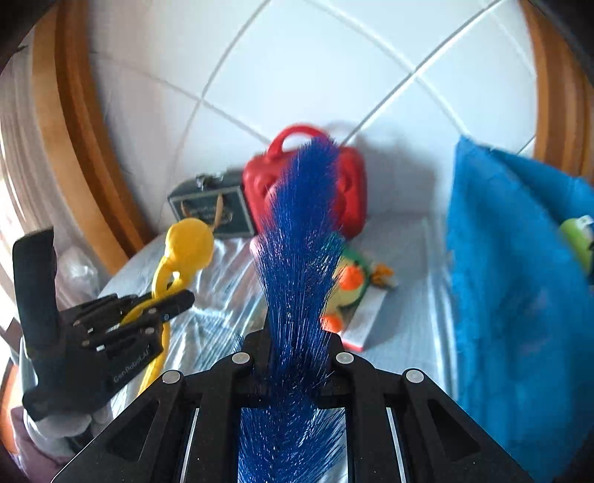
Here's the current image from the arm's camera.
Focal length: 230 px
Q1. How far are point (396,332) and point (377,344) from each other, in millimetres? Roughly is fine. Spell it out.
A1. Forty-three millimetres

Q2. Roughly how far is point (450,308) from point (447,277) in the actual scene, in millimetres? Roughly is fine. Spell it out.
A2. Ninety-one millimetres

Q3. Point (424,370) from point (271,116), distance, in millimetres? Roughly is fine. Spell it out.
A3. Six hundred sixty-nine millimetres

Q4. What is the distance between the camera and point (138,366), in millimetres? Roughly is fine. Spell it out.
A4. One hundred one millimetres

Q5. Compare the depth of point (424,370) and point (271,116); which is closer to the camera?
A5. Point (424,370)

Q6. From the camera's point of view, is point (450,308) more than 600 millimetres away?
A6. No

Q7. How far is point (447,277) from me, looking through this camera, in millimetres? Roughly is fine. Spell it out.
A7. Four hundred twenty-five millimetres

